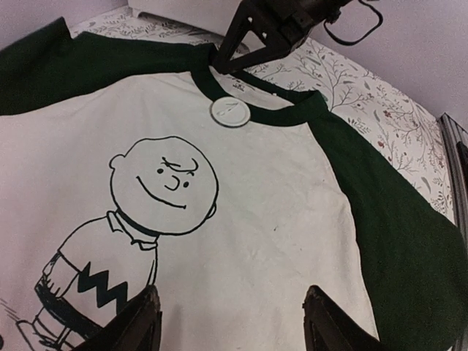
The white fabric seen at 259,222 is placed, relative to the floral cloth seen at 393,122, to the left in this shot.
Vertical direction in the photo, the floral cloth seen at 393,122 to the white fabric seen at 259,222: down.
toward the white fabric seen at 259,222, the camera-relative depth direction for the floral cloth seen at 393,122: closer
